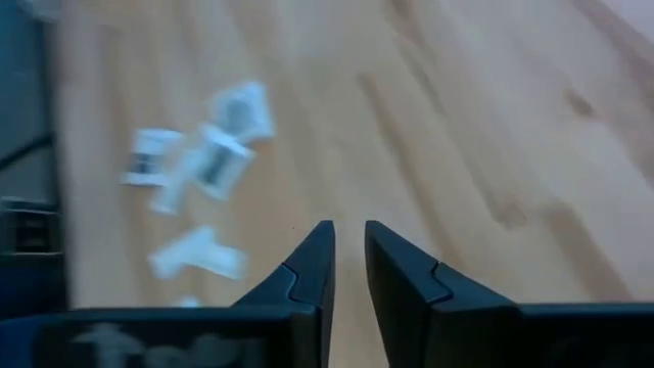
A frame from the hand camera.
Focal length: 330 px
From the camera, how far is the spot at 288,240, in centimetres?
Approximately 26 centimetres.
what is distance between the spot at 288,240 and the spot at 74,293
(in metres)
Approximately 0.22 metres.
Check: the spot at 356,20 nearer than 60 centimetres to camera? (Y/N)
Y.
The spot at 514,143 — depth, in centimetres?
Approximately 23 centimetres.
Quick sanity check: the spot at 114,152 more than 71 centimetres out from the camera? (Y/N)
N.
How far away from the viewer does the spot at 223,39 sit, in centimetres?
Approximately 33 centimetres.
